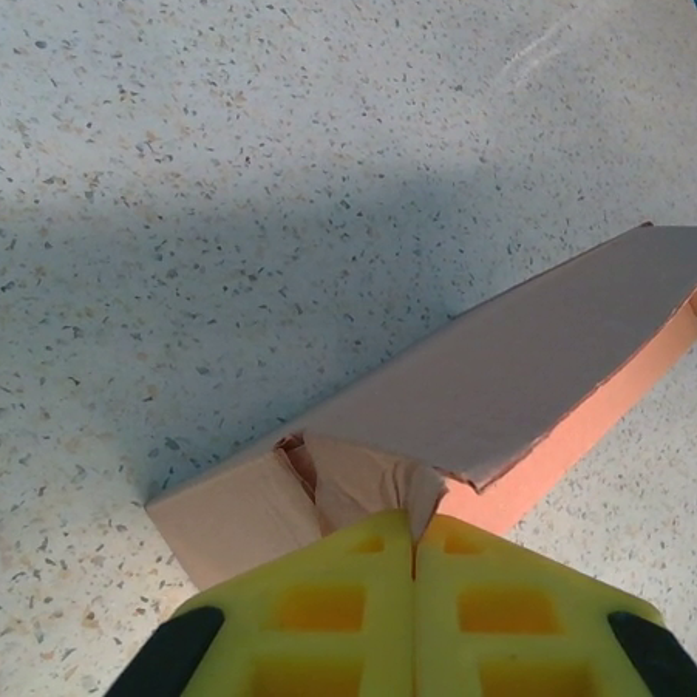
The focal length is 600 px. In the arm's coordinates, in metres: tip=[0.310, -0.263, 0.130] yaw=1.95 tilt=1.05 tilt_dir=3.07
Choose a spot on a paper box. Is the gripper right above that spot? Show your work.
Paper box: pixel (465, 427)
Spot straight below the gripper: (222, 560)
Gap right in the image ≈ 0.006 m
Gap up in the image ≈ 0.018 m
Image right, in the arm's axes = (cos(yaw), sin(yaw)) = (cos(1.95), sin(1.95)) = (-0.370, 0.929)
Image up, in the arm's axes = (-sin(yaw), cos(yaw)) = (-0.929, -0.370)
Move = gap right * image right + gap up * image up = 0.006 * (-0.370, 0.929) + 0.018 * (-0.929, -0.370) = (-0.019, -0.001) m
Target = tip + move = (0.310, -0.263) + (-0.019, -0.001) = (0.291, -0.264) m
Distance to move = sqrt((-0.019)^2 + (-0.001)^2) = 0.019 m
Lined up (within 0.02 m)? 0.019 < 0.02, so yes
